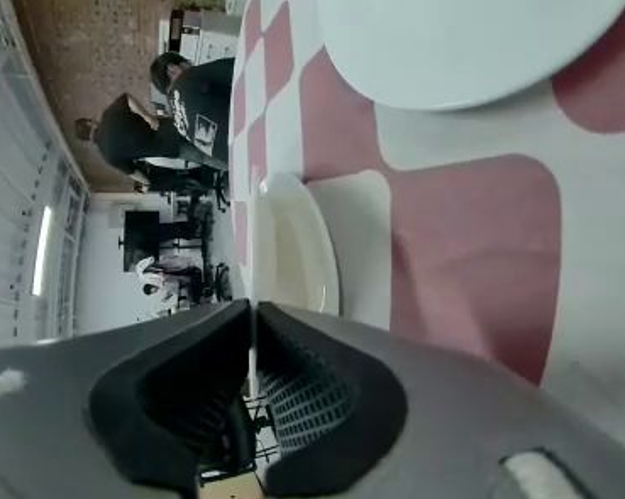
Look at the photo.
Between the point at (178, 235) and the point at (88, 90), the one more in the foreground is the point at (88, 90).
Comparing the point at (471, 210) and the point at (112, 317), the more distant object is the point at (112, 317).
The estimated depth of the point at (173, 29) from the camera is 1.4 metres.
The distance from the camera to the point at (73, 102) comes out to 1.9 metres.
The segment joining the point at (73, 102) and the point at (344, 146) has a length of 3.8 metres.
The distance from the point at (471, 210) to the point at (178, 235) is 4.9 metres.
